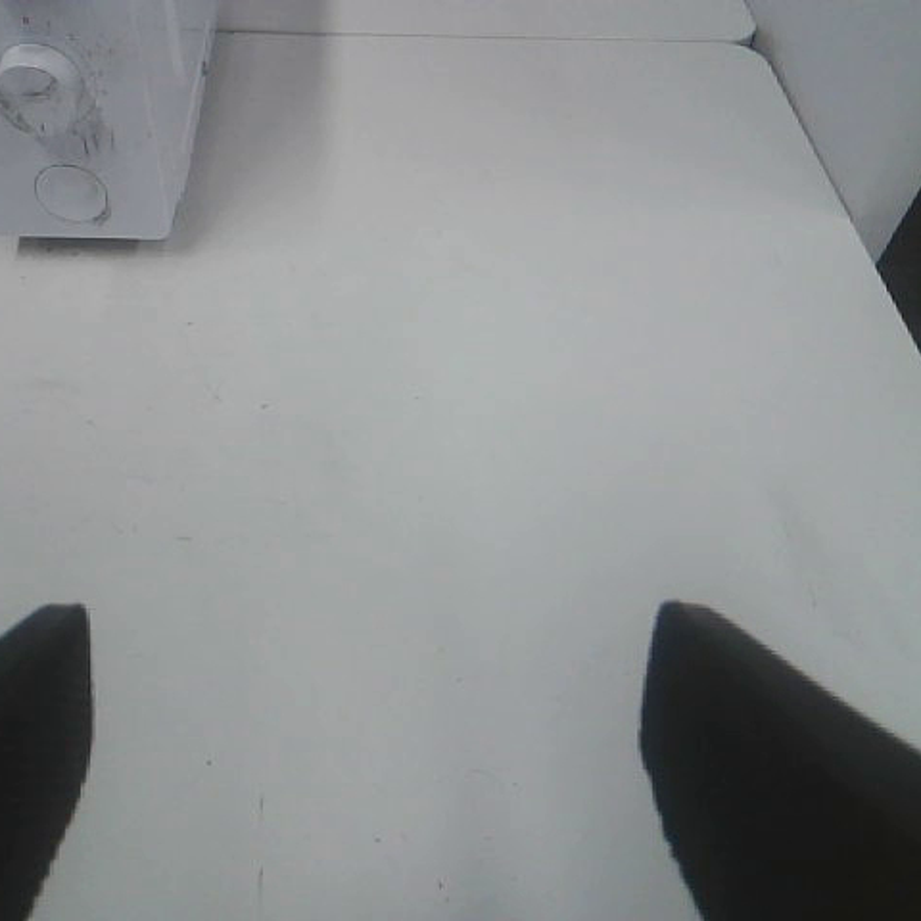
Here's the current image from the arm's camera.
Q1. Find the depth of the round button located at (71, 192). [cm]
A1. 48.6

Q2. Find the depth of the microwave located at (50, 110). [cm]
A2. 43.2

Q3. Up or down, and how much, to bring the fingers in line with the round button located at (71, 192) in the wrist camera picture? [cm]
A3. up 0.7

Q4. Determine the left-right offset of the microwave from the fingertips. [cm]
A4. left 13.6

